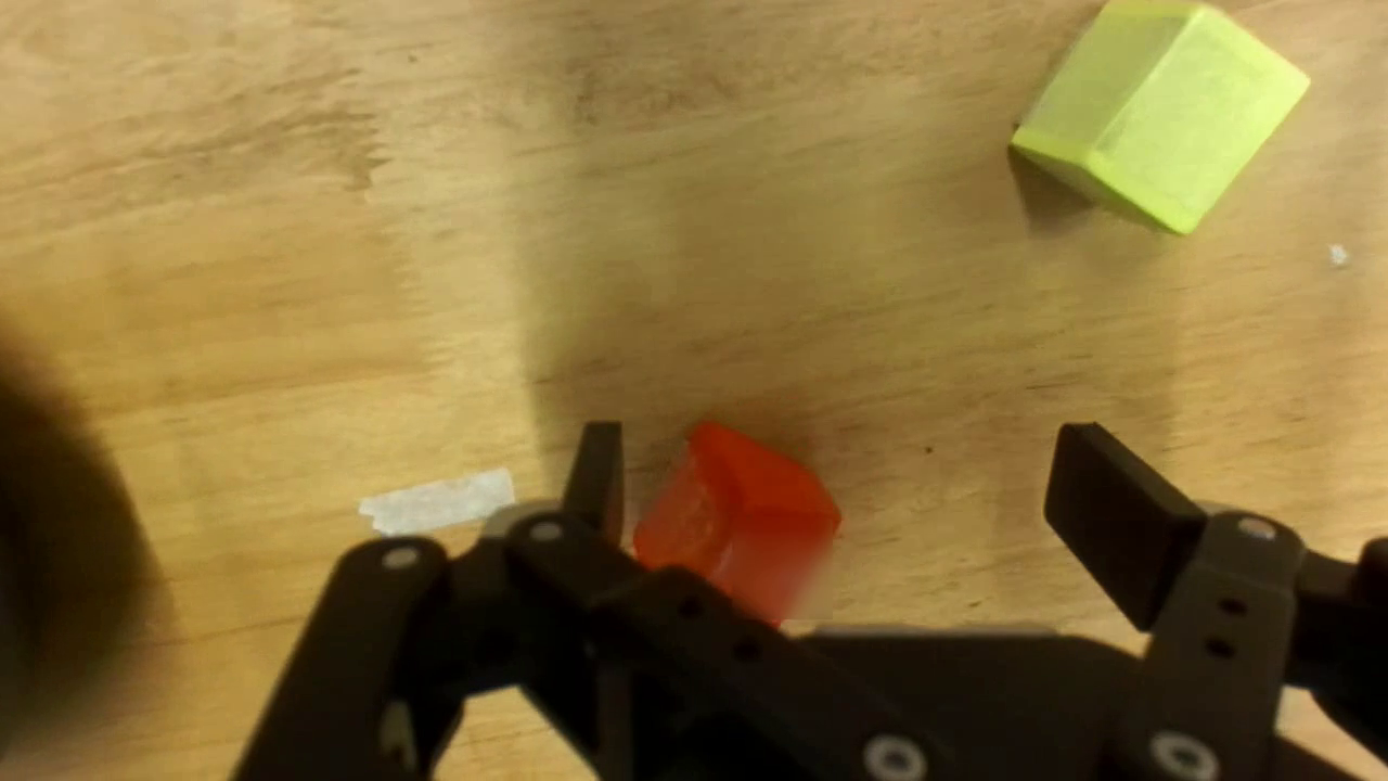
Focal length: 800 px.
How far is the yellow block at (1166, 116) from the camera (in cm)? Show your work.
Physical size ≈ 4.3 cm
Edge pixels: (1071, 47), (1241, 171)
Size in pixels = √((1241 − 1071)² + (171 − 47)²) = 210 px
Distance = focal length × physical size ÷ size in pixels = 800 × 4.3 ÷ 210 = 16.4 cm
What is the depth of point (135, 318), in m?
0.195
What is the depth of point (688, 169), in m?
0.183
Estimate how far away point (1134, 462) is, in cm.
13.8
